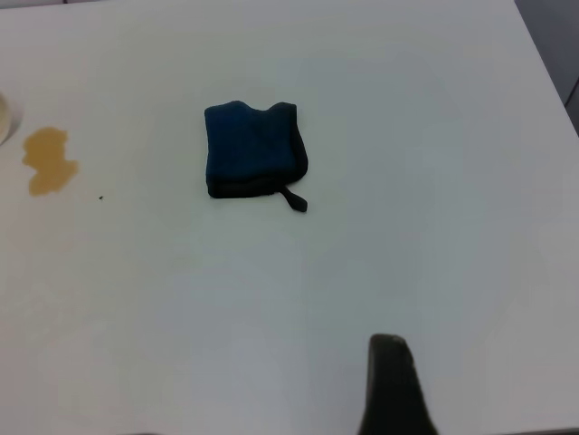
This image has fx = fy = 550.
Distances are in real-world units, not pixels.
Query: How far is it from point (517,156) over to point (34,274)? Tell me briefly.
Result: approx 512mm
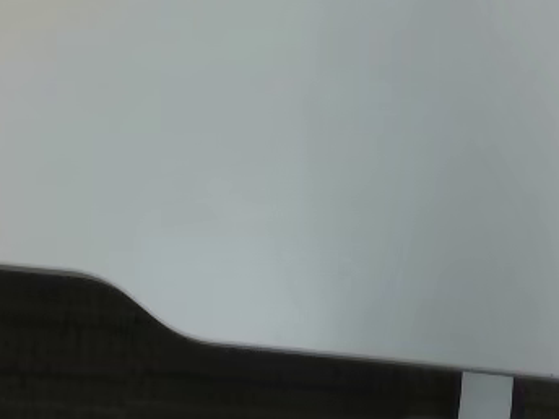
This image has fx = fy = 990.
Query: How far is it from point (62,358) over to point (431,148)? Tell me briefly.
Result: approx 533mm
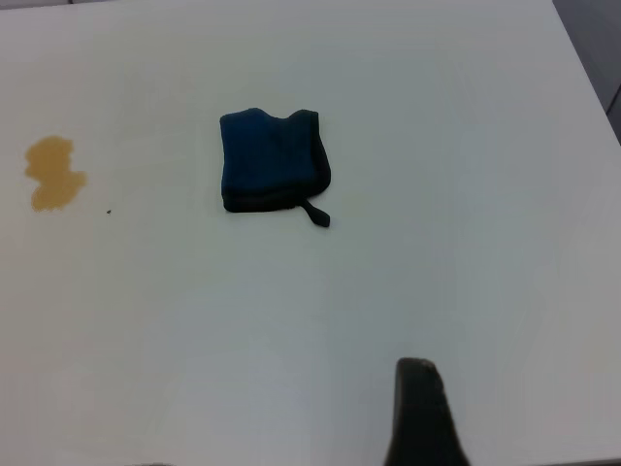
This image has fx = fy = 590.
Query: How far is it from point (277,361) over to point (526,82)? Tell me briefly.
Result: approx 425mm
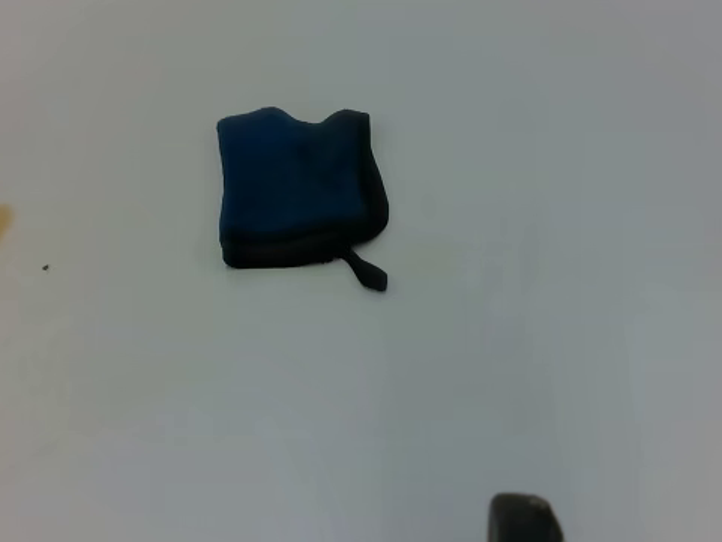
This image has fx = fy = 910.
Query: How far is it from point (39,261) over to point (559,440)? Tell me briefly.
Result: approx 342mm
